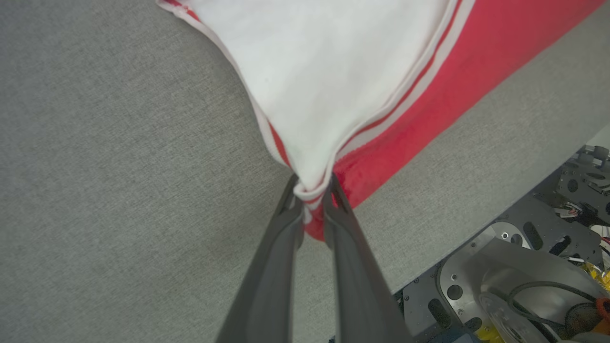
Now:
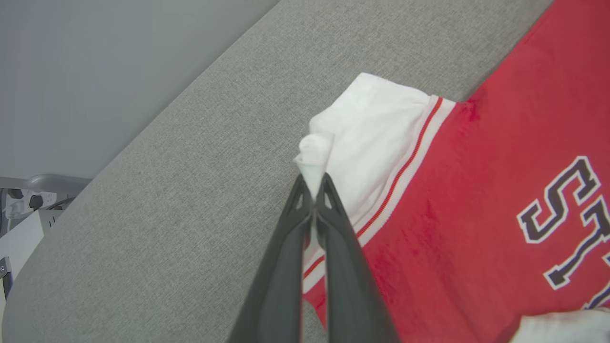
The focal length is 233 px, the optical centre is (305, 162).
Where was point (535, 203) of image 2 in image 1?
out of view
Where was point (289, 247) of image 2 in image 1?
on the gripper
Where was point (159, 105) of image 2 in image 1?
out of view
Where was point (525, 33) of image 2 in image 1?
out of view
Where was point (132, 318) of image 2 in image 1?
out of view
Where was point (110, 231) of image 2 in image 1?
out of view
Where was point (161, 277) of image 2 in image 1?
out of view
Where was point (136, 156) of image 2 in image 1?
out of view
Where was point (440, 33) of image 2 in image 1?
out of view
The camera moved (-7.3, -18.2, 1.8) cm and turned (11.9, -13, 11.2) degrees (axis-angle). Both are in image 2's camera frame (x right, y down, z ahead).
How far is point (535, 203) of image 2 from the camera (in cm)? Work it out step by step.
In image 1: out of view, so can't triangulate
Depth by eye ≈ 15.2 cm
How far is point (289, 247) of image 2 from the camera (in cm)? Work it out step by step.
In image 1: it moves with the camera, so can't triangulate
Depth by eye ≈ 7.0 cm
